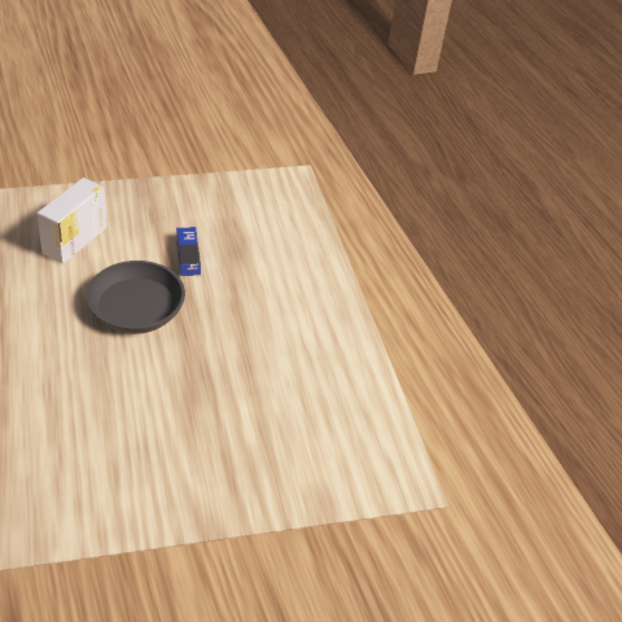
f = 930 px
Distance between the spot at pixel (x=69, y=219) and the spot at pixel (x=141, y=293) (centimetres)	10
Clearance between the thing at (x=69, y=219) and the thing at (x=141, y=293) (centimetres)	5
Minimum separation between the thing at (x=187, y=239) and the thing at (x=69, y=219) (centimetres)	7
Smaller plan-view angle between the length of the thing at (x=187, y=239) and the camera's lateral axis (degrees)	80
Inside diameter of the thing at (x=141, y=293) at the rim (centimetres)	8
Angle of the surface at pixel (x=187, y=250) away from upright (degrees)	89
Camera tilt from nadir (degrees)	46
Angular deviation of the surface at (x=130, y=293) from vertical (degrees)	90
